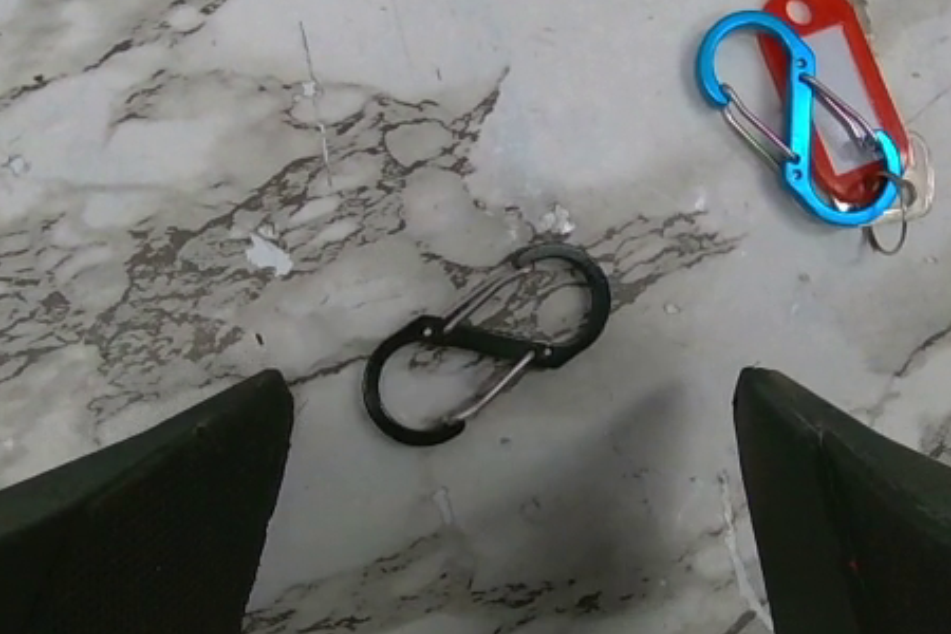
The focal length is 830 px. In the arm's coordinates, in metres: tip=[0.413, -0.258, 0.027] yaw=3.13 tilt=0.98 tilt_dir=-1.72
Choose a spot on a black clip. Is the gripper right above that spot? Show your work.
Black clip: pixel (487, 341)
Spot straight below the gripper: (503, 387)
Offset right in the picture: about -0.003 m
Offset up in the picture: about 0.009 m
Picture right, in the arm's axes = (cos(yaw), sin(yaw)) = (cos(3.13), sin(3.13)) = (-1.000, 0.012)
Picture up, in the arm's axes = (-sin(yaw), cos(yaw)) = (-0.012, -1.000)
Move = offset right * picture right + offset up * picture up = -0.003 * (-1.000, 0.012) + 0.009 * (-0.012, -1.000) = (0.003, -0.009) m
New position = tip + move = (0.413, -0.258) + (0.003, -0.009) = (0.416, -0.267) m
Distance to move = sqrt(0.003^2 + (-0.009)^2) = 0.009 m
Lined up (within 0.02 m)? 0.009 < 0.02, so yes
